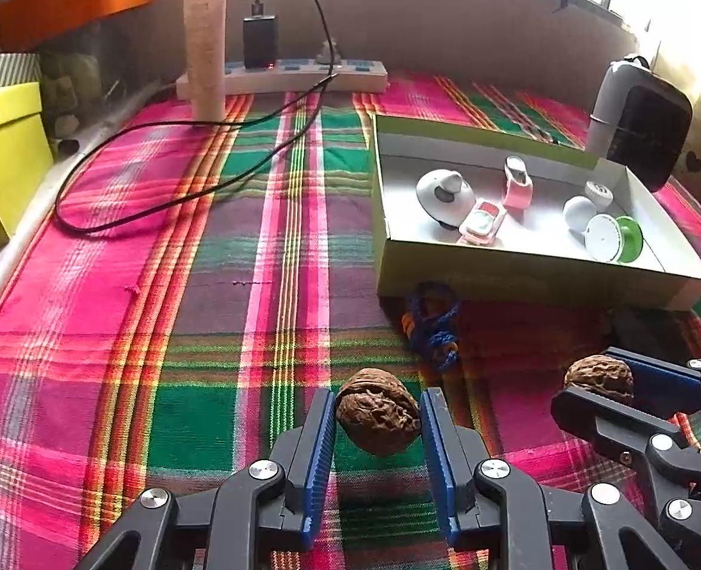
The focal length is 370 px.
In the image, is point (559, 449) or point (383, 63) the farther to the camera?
point (383, 63)

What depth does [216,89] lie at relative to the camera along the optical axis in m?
0.291

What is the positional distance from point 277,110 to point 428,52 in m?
0.316

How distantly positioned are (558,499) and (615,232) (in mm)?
192

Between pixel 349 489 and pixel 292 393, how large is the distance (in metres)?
0.045

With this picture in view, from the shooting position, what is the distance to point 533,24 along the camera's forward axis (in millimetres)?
454

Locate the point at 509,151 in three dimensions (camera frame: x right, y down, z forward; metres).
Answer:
(0.125, -0.109, 0.261)

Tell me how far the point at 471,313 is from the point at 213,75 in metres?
0.297

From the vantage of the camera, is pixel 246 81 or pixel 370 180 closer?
pixel 370 180

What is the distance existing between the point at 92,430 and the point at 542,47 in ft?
2.455

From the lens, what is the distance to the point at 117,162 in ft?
0.869

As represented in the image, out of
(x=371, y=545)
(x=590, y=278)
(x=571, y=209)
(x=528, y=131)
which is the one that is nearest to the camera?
(x=371, y=545)

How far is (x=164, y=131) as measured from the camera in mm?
305

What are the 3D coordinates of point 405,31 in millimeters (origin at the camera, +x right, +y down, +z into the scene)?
(77, -398, 473)

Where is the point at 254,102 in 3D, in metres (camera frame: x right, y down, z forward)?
(-0.108, -0.200, 0.359)

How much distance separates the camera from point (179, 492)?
110 millimetres

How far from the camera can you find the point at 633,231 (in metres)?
0.194

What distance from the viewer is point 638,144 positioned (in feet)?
0.857

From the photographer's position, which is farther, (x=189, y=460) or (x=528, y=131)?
(x=528, y=131)

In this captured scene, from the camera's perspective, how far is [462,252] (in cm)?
15.3

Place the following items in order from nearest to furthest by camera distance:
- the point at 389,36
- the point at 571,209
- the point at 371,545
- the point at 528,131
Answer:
the point at 371,545 → the point at 571,209 → the point at 528,131 → the point at 389,36

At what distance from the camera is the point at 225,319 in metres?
0.164

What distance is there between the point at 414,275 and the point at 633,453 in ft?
0.384
